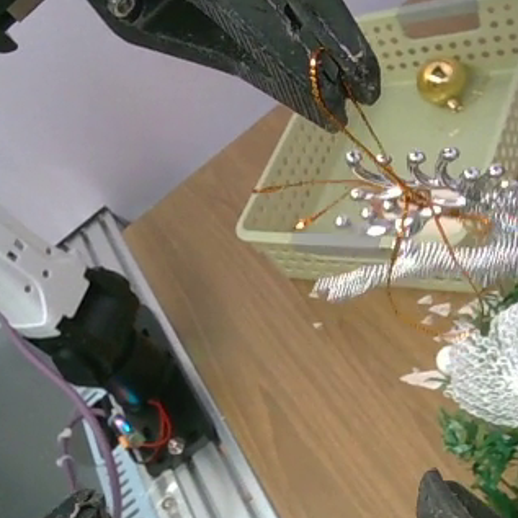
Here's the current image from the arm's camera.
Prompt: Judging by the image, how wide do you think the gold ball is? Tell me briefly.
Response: I'd say 0.048 meters.

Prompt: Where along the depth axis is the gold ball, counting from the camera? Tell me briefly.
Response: 0.622 meters from the camera.

